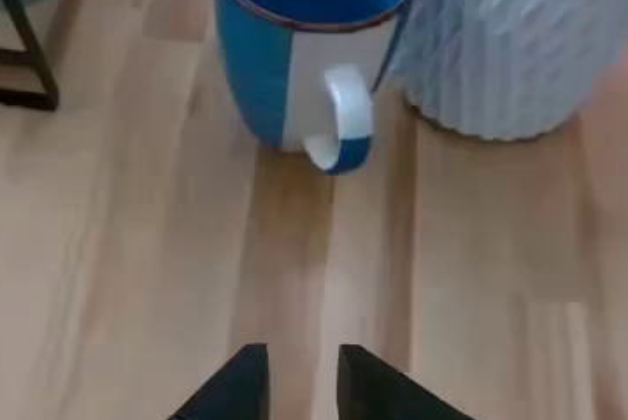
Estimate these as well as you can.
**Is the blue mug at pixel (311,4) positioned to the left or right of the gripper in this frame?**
right

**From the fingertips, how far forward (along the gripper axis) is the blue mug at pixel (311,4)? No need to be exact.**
22 cm from the fingertips.

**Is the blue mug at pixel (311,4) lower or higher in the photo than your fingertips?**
In the photo, the blue mug at pixel (311,4) appears higher than the fingertips.

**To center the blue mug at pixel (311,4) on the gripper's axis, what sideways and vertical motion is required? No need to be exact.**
You'd move 2 cm right and 8 cm up.

